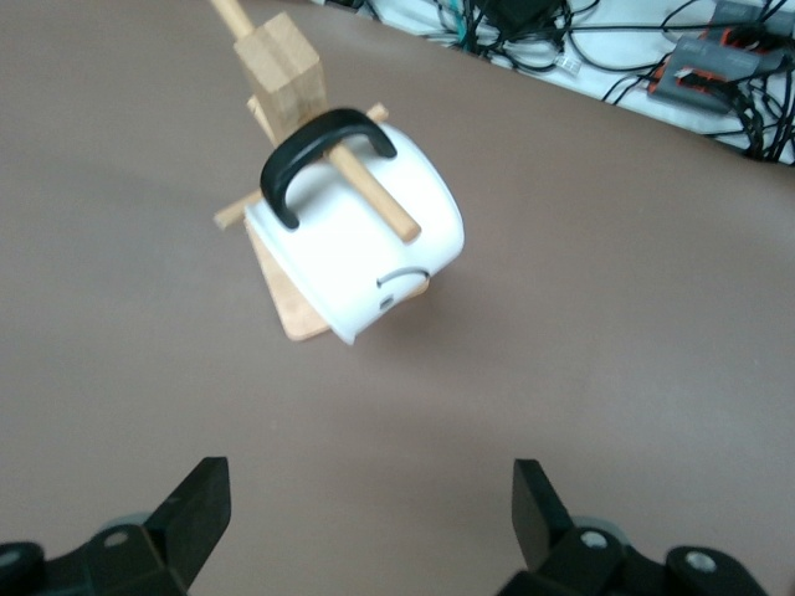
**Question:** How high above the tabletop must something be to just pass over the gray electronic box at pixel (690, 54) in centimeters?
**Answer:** 4.5

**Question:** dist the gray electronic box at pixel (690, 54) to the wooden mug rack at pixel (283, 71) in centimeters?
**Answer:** 54.6

